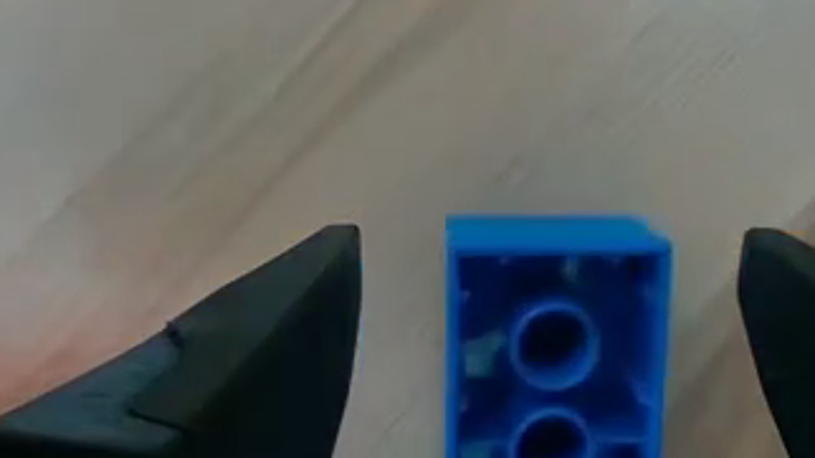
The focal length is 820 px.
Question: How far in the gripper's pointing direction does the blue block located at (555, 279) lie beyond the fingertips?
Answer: 0.6 cm or so.

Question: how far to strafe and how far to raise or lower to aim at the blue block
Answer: Move 0.1 cm left and 0.5 cm down to align with the blue block.

